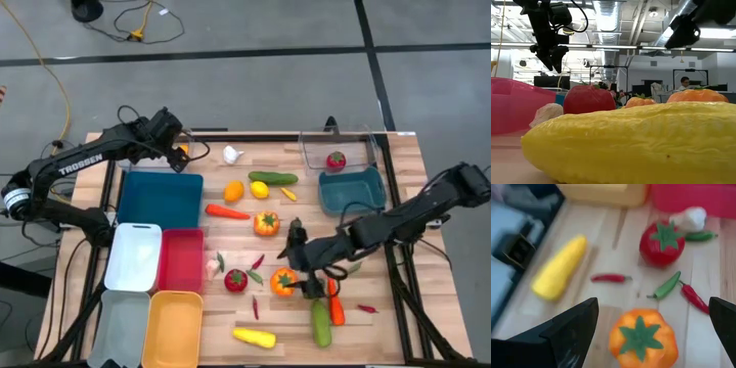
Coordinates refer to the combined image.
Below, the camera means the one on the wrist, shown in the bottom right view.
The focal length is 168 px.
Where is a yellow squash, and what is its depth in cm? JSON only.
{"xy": [560, 267], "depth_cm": 24.9}
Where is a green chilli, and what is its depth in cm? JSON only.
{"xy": [667, 285], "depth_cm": 24.9}
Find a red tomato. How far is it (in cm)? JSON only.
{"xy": [663, 245], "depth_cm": 22.5}
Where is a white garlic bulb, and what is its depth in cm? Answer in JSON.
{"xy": [691, 217], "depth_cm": 27.3}
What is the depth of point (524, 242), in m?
0.270
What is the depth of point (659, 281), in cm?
26.4
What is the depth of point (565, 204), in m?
0.354
